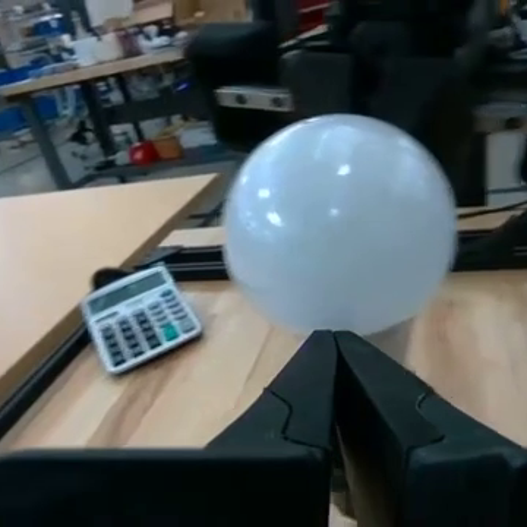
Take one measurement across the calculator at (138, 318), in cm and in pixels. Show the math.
True size ≈ 12.0 cm
Endpoints: (93, 339), (182, 298)
Size in the image = √((182 - 93)² + (339 - 298)²) = 98 px
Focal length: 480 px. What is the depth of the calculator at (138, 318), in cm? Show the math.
Distance from the camera = focal length · true size / size in the image = 480 · 12.0 / 98 = 58.8 cm
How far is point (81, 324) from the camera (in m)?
0.645
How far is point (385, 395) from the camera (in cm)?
7.2
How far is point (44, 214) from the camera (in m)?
1.180
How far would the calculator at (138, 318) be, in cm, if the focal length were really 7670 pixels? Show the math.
Distance from the camera = focal length · true size / size in the image = 7670 · 12.0 / 98 = 939.2 cm
